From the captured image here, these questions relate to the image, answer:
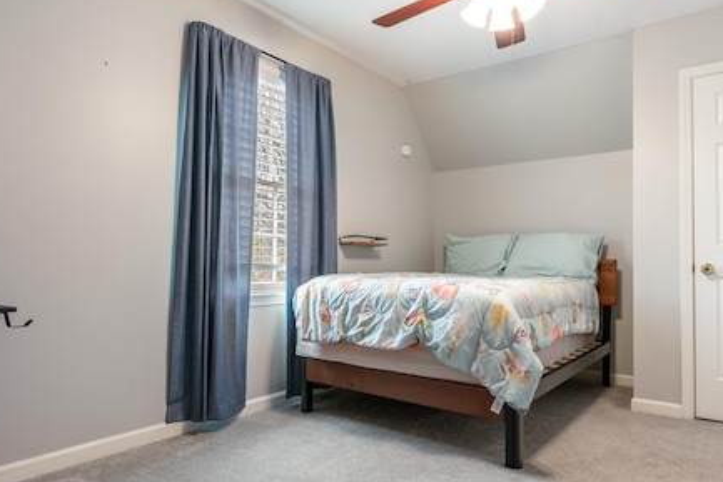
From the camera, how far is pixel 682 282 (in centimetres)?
278

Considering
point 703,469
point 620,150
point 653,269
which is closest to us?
point 703,469

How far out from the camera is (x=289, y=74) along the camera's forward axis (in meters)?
3.17

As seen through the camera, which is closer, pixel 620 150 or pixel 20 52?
pixel 20 52

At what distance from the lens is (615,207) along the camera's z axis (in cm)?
371

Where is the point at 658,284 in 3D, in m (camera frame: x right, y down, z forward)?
(1.85, 0.28, 2.86)

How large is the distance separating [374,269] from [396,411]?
4.25ft

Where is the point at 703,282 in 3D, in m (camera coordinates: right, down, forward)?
(2.04, 0.25, 2.72)

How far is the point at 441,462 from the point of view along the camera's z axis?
6.77 ft

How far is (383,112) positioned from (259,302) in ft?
6.63

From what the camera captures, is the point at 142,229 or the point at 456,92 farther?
the point at 456,92

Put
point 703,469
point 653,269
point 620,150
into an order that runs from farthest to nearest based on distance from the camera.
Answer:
point 620,150, point 653,269, point 703,469

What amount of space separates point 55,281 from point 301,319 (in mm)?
1264

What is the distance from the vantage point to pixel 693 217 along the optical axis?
2780 mm

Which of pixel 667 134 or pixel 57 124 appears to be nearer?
pixel 57 124

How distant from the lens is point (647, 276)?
2.90 meters

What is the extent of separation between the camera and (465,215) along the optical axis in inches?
179

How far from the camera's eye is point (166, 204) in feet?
8.11

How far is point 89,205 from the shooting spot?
2197 mm

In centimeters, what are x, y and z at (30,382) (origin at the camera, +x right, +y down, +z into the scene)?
(-137, 60, 196)

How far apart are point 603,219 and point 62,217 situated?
3635 millimetres

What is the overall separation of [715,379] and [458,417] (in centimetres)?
152

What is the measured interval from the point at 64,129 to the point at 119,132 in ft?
0.77
